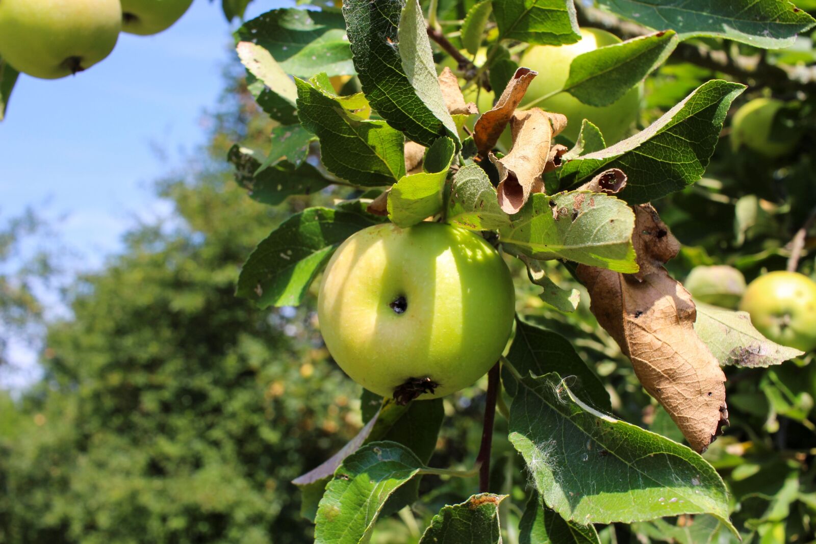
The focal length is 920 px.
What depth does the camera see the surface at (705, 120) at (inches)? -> 12.4
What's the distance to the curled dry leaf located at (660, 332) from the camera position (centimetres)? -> 31.8
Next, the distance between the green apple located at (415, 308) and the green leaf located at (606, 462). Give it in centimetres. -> 8.1
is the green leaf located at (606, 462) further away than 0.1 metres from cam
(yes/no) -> Yes.
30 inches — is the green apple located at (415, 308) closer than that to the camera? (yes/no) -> Yes.
